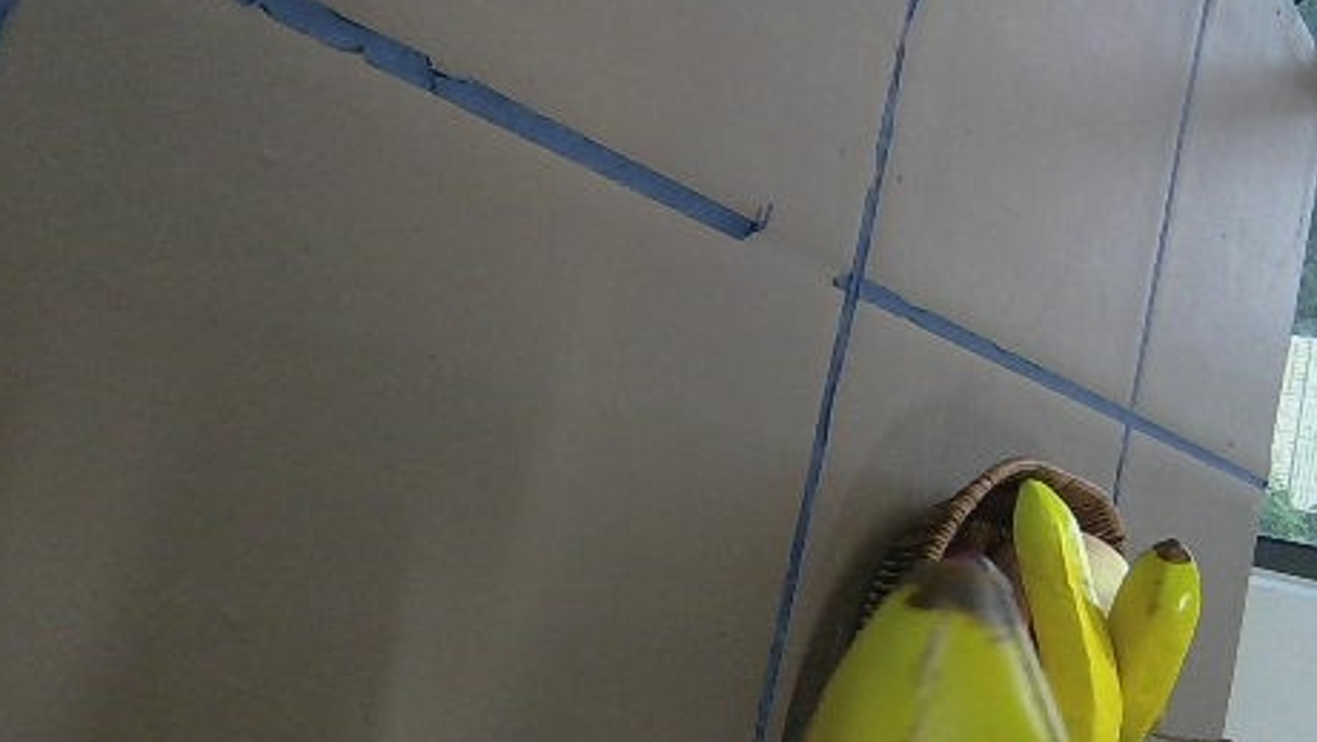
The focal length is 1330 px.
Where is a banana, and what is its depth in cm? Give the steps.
Location: (1155, 608)
Opposite edges: (1111, 639), (1180, 666)
Apparent size = √((1180 − 1111)² + (666 − 639)²) = 74 px
True size ≈ 3.8 cm
Distance = focal length × true size / apparent size = 1330 × 3.8 / 74 = 68.3 cm
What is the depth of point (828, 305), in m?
0.594
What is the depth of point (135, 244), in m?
0.332
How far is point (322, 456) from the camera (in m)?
0.383
